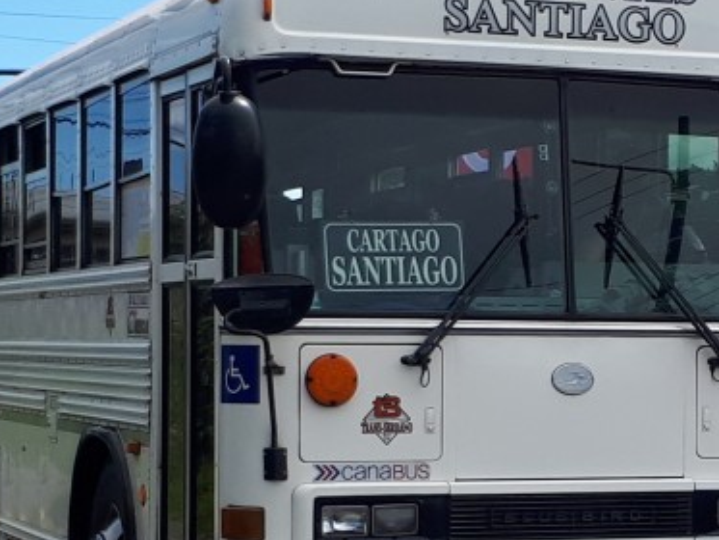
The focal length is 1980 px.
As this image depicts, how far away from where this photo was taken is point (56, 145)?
10.3 metres

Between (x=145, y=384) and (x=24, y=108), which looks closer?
(x=145, y=384)

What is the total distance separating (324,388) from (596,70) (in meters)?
1.71

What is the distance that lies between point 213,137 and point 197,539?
5.53ft

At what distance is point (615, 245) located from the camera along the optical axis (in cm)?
781

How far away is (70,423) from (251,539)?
2.64 metres

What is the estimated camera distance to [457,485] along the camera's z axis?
7483 mm

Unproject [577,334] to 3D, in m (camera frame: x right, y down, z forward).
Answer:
(0.84, 0.25, 7.69)

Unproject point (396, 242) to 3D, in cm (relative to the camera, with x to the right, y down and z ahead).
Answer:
(14, -11, 755)

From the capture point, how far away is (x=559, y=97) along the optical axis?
7837 mm

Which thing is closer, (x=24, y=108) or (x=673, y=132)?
(x=673, y=132)

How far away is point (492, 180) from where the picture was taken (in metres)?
7.71

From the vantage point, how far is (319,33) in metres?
7.52

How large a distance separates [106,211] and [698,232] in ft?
9.38

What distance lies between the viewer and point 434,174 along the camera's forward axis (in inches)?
301

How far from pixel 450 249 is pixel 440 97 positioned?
1.95 ft

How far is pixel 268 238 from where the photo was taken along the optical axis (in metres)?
7.48

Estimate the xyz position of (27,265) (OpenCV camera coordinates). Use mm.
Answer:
(-1799, -26, 10761)

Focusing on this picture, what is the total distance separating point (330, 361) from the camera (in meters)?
7.37

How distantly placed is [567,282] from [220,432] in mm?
1471

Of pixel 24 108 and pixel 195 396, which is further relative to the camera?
pixel 24 108
